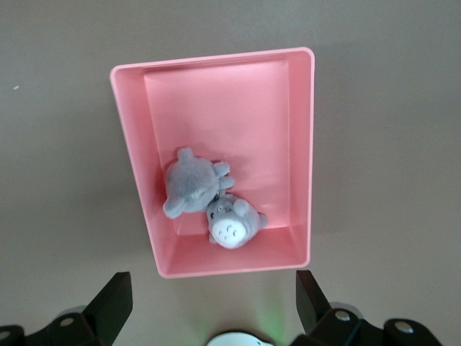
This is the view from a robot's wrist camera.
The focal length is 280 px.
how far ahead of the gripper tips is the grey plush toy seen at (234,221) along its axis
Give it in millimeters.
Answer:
273 millimeters
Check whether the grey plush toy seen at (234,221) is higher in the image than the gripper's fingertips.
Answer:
yes
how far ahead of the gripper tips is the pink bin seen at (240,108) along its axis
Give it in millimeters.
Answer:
293 millimeters
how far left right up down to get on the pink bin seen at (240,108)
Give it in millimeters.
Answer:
right 27 millimeters, up 130 millimeters
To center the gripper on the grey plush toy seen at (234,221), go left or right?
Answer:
right
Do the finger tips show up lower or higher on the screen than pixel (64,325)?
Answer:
higher
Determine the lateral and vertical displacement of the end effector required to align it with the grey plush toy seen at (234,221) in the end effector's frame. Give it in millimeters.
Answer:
right 17 millimeters, down 47 millimeters
